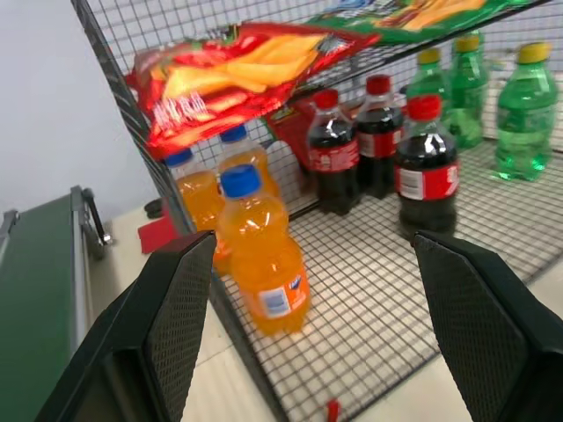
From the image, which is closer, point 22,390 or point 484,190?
point 22,390

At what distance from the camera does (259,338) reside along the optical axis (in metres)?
0.326

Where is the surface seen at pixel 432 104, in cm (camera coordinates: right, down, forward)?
(14.2, -10.2, 32.5)

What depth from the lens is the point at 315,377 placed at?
0.277 metres

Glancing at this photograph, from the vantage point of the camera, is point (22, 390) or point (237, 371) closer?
point (22, 390)

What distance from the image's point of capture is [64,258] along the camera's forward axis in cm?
39.7

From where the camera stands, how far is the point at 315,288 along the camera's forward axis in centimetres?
36.3

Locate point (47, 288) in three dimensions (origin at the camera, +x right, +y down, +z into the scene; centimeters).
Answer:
(-23.9, 7.9, 34.7)

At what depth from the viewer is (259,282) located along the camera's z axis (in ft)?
0.960

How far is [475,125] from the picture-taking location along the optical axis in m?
0.490

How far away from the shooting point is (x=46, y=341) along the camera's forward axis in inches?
11.01

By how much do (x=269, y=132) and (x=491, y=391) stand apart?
1.364ft

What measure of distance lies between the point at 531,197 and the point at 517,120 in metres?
0.092

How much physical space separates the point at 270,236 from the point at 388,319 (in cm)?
13.4

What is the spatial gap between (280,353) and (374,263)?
140mm

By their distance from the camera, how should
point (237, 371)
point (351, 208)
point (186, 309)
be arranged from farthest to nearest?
1. point (351, 208)
2. point (237, 371)
3. point (186, 309)

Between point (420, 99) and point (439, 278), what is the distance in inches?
11.21

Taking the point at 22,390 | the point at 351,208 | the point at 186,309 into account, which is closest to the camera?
the point at 186,309

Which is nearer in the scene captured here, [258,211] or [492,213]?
[258,211]

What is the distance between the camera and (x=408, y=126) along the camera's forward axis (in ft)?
1.149

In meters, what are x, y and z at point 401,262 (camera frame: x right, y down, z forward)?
(0.125, 0.053, 0.362)

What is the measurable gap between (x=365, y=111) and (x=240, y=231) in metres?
0.262

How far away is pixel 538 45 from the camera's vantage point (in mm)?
374
